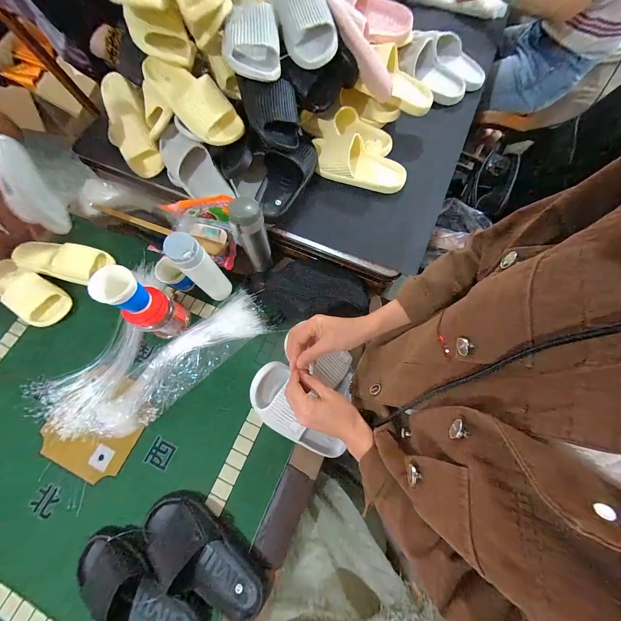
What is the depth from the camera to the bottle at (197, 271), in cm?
58.9
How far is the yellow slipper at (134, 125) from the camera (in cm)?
66.1
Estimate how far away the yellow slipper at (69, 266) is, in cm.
71.8
